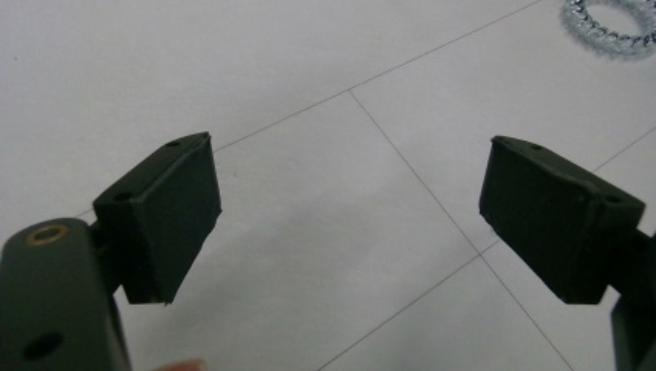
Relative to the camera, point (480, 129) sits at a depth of 6 in.
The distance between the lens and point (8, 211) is 5 in.
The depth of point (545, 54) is 7 in.
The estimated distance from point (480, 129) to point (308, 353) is 5 in.
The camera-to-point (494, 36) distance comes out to 7 in.
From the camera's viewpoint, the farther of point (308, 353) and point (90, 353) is point (308, 353).
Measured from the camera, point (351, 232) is 5 in away.
